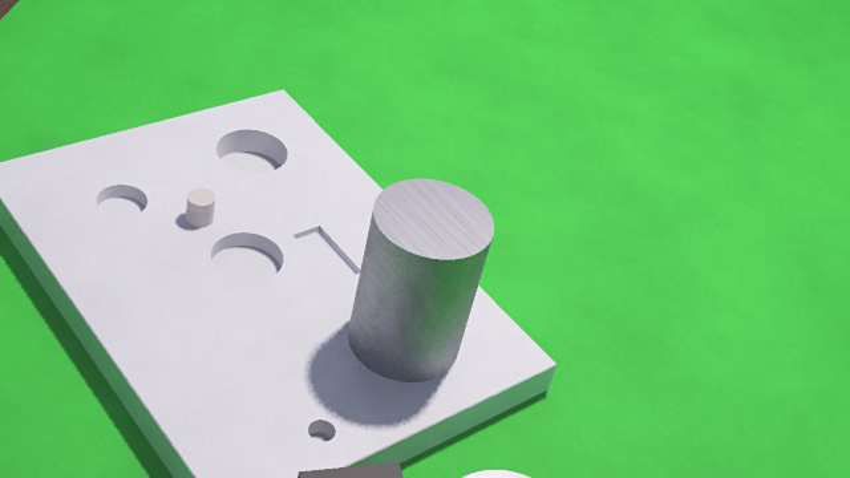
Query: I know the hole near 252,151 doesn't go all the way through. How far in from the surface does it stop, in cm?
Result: 1.3
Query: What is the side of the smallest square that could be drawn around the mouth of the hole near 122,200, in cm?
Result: 2.1
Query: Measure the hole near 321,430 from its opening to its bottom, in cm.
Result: 0.7
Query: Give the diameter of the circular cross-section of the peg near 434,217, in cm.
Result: 4.5
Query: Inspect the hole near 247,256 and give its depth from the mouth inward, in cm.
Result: 0.8
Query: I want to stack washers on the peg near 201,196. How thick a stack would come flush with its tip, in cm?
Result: 1.2
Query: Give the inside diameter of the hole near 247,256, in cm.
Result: 3.0
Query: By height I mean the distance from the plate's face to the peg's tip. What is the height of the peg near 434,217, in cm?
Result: 6.5
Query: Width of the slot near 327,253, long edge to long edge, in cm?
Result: 1.4
